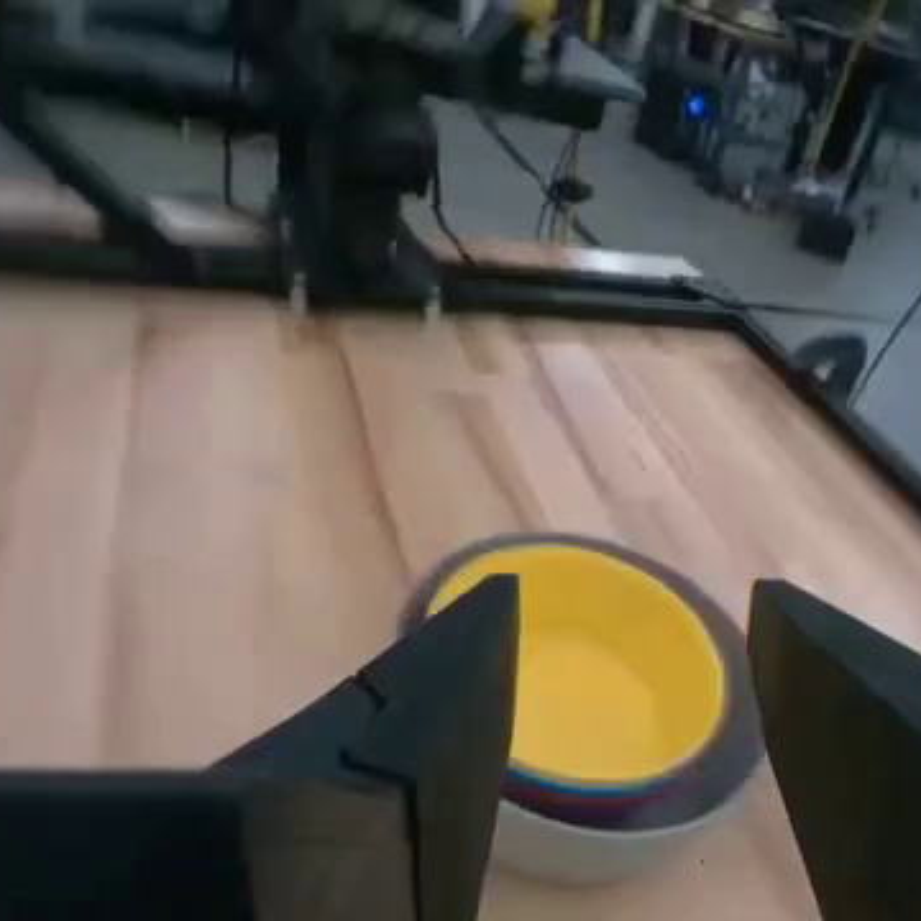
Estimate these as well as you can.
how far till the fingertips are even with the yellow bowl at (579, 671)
204 mm
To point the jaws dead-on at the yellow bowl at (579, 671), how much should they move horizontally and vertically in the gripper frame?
9 mm left; 150 mm down
